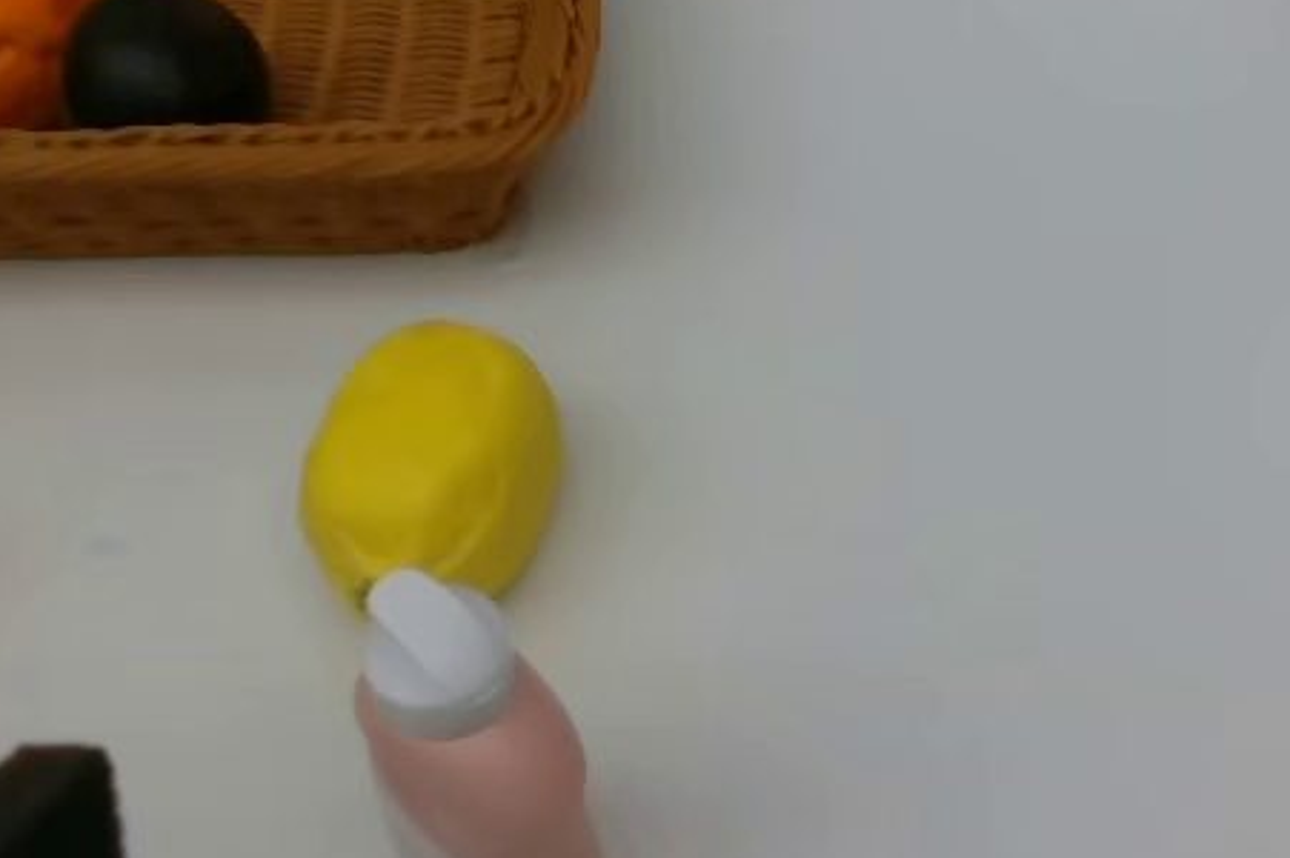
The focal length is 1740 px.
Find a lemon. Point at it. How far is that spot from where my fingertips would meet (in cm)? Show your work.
Where the fingertips would meet: pixel (717, 809), depth: about 12.0 cm
Lemon: pixel (436, 450), depth: about 43.9 cm
Ahead = object depth - fingertip depth = 43.9 - 12.0 = 31.9 cm
Right of the fingertips: about -6.4 cm
Down from the fingertips: about -1.1 cm
Straight-line distance = sqrt(ahead^2 + right^2 + down^2) = sqrt(31.9^2 + (-6.4)^2 + (-1.1)^2) = 32.6 cm
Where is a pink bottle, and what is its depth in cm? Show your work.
Location: (476, 745)
Edges: (383, 810), (582, 756)
Apparent size = sqrt((582 - 383)^2 + (810 - 756)^2) = 206 px
Physical size: about 4.3 cm
Depth = focal length * physical size / apparent size = 1740 * 4.3 / 206 = 36.3 cm
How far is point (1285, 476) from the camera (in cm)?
49.5
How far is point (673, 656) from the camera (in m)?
0.459
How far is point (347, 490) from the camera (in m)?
0.437
